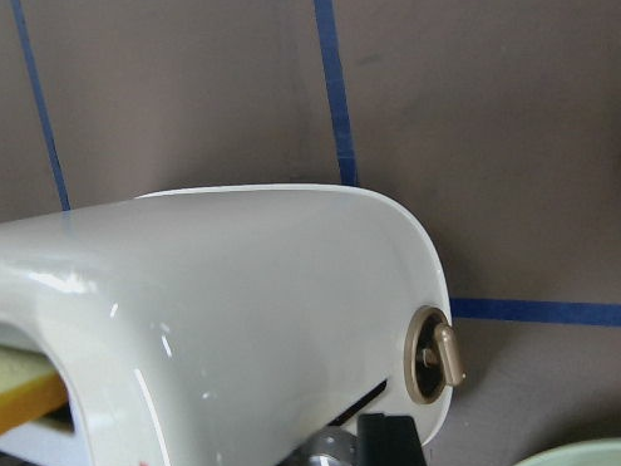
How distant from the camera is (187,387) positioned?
5.82 inches

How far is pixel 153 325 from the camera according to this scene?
151 millimetres

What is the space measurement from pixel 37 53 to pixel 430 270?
317 mm

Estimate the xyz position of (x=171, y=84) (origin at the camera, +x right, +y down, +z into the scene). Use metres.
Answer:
(-0.080, -0.086, 0.343)

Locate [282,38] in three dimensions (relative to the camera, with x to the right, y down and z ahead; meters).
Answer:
(-0.014, -0.096, 0.292)

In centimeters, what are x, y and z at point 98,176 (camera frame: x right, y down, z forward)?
(-14.3, -3.8, 40.4)

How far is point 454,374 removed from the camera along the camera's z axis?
231 millimetres

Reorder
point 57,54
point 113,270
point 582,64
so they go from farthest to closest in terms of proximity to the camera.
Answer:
point 57,54 > point 582,64 > point 113,270

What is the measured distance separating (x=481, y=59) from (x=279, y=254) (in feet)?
0.403

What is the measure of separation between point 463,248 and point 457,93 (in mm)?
69

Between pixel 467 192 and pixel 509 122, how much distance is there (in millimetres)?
36

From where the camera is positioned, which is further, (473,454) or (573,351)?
(473,454)

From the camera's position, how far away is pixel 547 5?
0.220 meters

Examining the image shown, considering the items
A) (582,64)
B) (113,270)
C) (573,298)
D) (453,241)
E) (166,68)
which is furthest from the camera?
(166,68)

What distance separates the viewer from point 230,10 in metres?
0.306

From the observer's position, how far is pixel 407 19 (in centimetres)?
25.3

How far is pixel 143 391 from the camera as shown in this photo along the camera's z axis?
0.490 ft

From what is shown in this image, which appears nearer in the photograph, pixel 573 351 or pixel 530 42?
pixel 530 42

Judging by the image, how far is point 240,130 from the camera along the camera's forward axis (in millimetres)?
322

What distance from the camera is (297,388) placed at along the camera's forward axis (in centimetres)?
17.0

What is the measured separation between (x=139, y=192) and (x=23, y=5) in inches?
6.00

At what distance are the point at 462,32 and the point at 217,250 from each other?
5.57 inches
